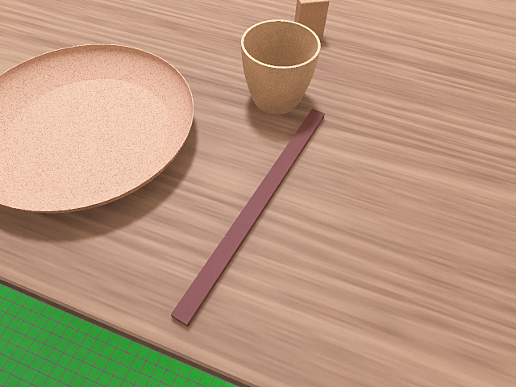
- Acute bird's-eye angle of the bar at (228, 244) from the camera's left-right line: 61 degrees
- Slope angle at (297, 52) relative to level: 81 degrees
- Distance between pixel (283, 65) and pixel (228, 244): 220 millimeters
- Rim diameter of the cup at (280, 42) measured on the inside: 72 millimeters
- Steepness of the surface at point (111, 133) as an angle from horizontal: 0 degrees
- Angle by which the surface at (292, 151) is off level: 0 degrees
